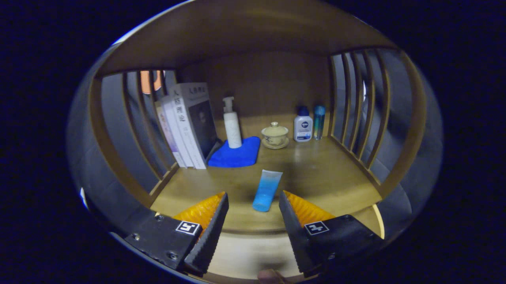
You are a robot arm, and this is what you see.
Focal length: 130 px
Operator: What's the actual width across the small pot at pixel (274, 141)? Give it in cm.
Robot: 6.8
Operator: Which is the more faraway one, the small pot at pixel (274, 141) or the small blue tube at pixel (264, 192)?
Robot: small pot
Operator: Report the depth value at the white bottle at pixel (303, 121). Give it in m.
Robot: 0.366
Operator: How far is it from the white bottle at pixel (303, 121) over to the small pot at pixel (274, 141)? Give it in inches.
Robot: 4.4
